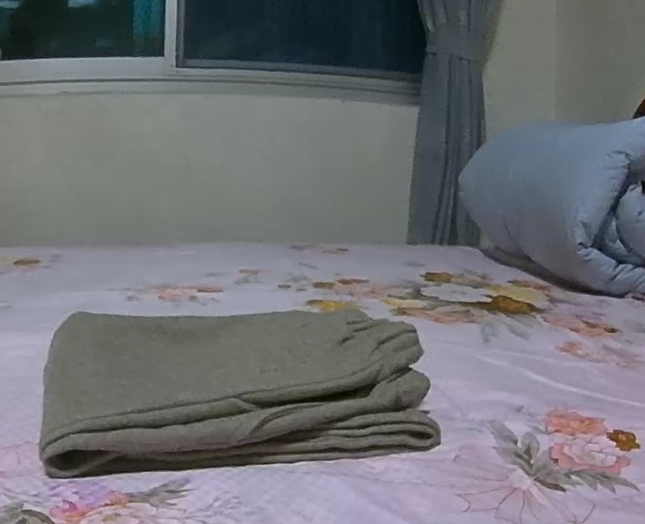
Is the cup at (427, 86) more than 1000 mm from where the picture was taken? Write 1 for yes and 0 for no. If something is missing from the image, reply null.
null
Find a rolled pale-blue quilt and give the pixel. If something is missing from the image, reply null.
(617, 206)
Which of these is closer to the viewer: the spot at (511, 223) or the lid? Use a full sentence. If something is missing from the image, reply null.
null
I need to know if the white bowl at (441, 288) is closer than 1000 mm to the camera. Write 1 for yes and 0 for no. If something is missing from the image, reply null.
null
